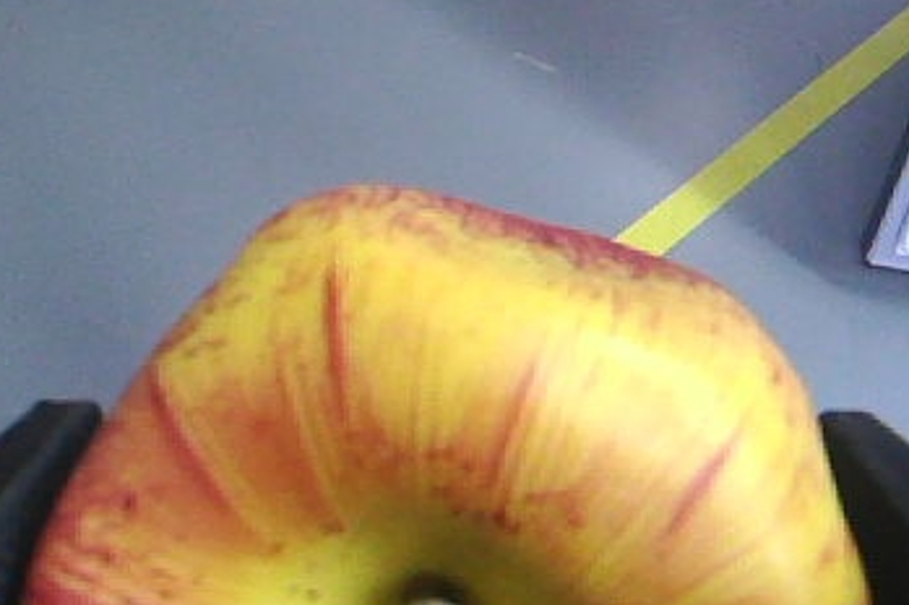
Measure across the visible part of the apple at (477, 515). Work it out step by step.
Actual size ≈ 6.1 cm
Opposite edges: (53, 515), (839, 515)
Size in pixels = 839 - 53 = 786 px
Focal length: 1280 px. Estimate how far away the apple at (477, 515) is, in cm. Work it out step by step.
Depth = focal length · actual size / size in pixels = 1280 · 6.1 / 786 = 9.9 cm
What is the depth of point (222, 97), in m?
1.665
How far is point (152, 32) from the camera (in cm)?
175.1
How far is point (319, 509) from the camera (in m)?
0.099
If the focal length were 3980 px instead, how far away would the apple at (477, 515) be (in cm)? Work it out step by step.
Depth = focal length · actual size / size in pixels = 3980 · 6.1 / 786 = 30.9 cm
